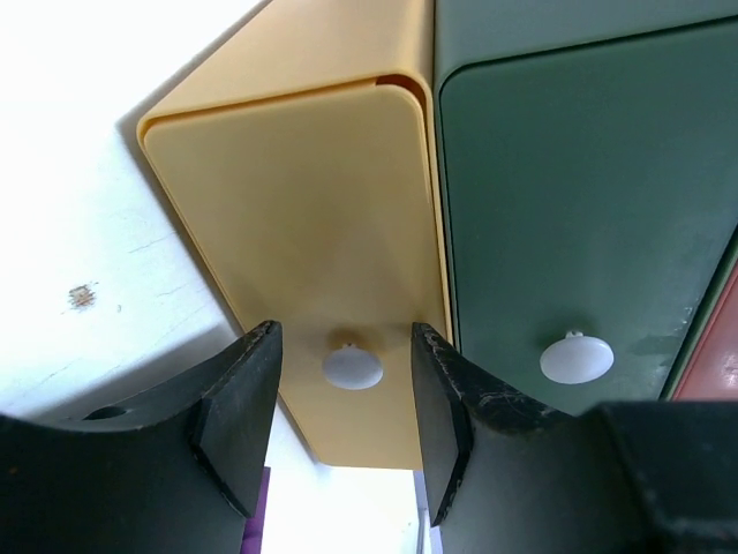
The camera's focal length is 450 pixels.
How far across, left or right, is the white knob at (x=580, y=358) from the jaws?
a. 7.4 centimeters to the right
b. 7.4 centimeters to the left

a.

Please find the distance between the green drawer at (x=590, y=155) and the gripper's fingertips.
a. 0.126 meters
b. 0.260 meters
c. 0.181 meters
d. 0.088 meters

d.

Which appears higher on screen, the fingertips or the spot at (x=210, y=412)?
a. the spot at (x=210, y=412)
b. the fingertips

b.

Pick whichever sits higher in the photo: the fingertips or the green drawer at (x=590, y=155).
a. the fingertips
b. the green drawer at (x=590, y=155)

b.

